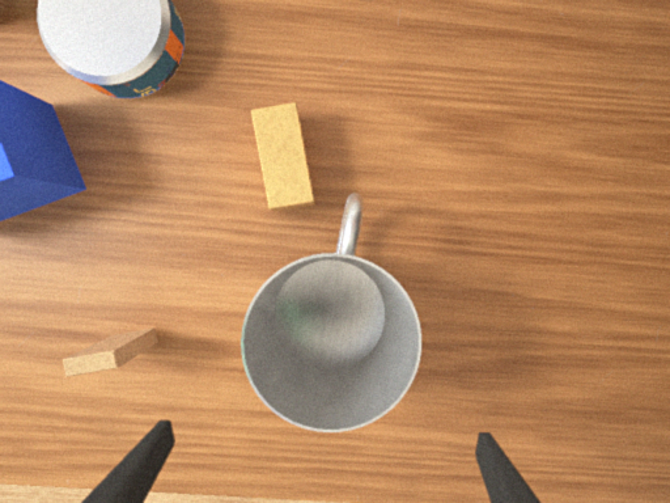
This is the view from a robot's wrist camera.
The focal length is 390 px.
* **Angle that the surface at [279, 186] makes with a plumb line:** 90 deg
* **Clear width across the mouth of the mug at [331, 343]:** 0.097 m
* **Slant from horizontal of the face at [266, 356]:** 84 deg
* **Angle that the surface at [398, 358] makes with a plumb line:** 5 deg
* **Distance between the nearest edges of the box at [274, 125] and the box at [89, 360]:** 0.126 m
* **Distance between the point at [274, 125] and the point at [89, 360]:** 0.187 m
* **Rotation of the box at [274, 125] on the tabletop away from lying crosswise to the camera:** 80 deg
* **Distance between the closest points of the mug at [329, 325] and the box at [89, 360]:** 0.083 m
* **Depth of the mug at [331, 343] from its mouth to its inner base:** 0.075 m
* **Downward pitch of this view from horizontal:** 87 deg
